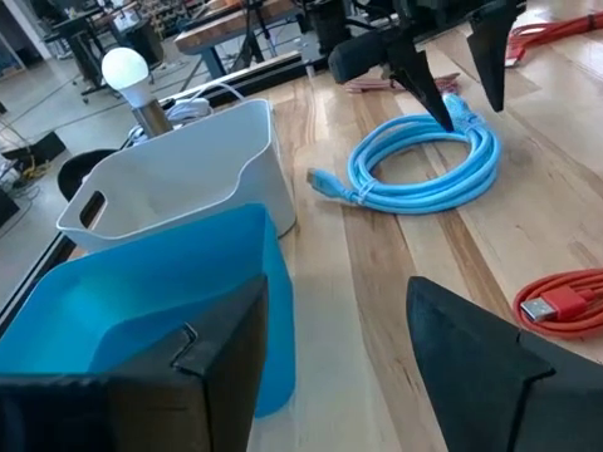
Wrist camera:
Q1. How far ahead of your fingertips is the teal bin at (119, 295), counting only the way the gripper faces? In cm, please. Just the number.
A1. 19.6

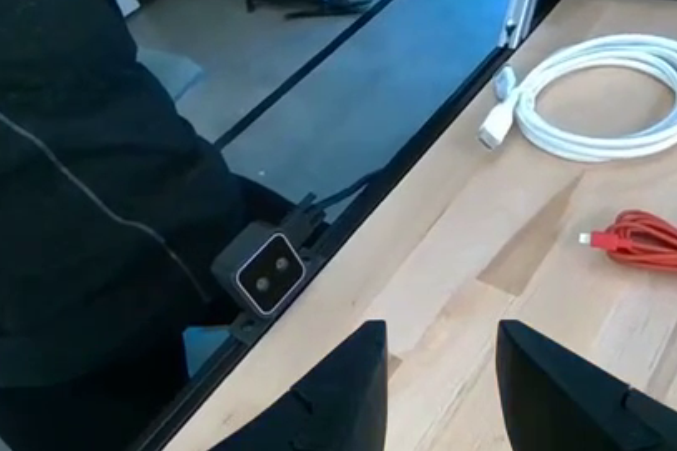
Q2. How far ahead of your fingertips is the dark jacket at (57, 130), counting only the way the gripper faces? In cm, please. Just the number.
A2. 31.4

